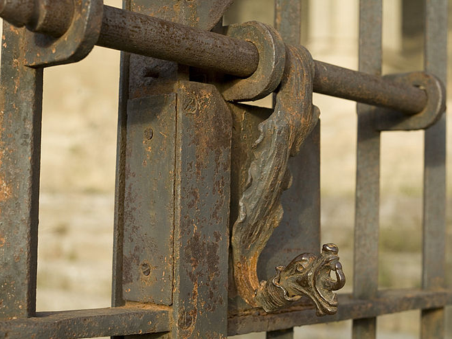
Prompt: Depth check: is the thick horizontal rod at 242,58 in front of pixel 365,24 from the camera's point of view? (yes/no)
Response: yes

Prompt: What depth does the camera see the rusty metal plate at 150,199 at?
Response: That's 86.4 cm.

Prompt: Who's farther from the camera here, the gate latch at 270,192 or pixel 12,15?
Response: The more distant is the gate latch at 270,192.

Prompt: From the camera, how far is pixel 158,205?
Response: Somewhere near 85.6 cm.

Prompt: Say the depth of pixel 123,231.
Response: 89.1 cm from the camera.

